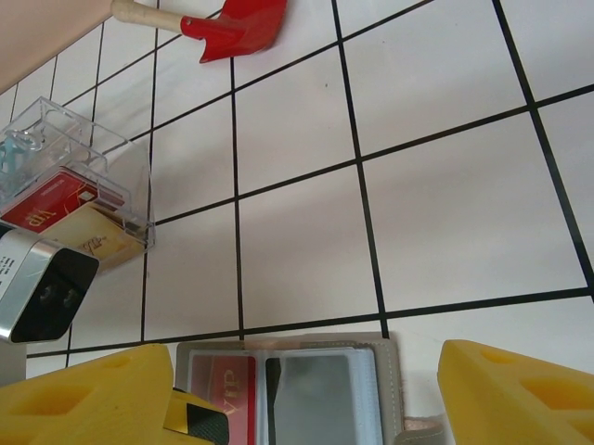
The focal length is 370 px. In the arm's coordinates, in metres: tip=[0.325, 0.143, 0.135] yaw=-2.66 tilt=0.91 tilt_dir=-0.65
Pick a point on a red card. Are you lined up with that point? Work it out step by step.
Red card: pixel (223, 388)
Where the gripper would land if lowered vertically: (415, 354)
Offset right in the picture: about -0.122 m
Offset up in the picture: about -0.021 m
Picture right, in the arm's axes = (cos(yaw), sin(yaw)) = (cos(-2.66), sin(-2.66)) = (-0.886, -0.463)
Picture up, in the arm's axes = (-sin(yaw), cos(yaw)) = (0.463, -0.886)
Move = offset right * picture right + offset up * picture up = -0.122 * (-0.886, -0.463) + (-0.021) * (0.463, -0.886) = (0.098, 0.075) m
Goal = tip + move = (0.325, 0.143) + (0.098, 0.075) = (0.423, 0.218) m
Distance to move = sqrt(0.098^2 + 0.075^2) = 0.123 m
Lined up (within 0.02 m)? 0.123 >= 0.02, so no
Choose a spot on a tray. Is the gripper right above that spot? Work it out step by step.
Tray: pixel (56, 140)
Where the gripper would land if lowered vertically: (415, 354)
Offset right in the picture: about -0.248 m
Offset up in the picture: about 0.167 m
Picture right, in the arm's axes = (cos(yaw), sin(yaw)) = (cos(-2.66), sin(-2.66)) = (-0.886, -0.463)
Picture up, in the arm's axes = (-sin(yaw), cos(yaw)) = (0.463, -0.886)
Move = offset right * picture right + offset up * picture up = -0.248 * (-0.886, -0.463) + 0.167 * (0.463, -0.886) = (0.297, -0.033) m
Goal = tip + move = (0.325, 0.143) + (0.297, -0.033) = (0.622, 0.110) m
Distance to move = sqrt(0.297^2 + (-0.033)^2) = 0.299 m
Lined up (within 0.02 m)? 0.299 >= 0.02, so no
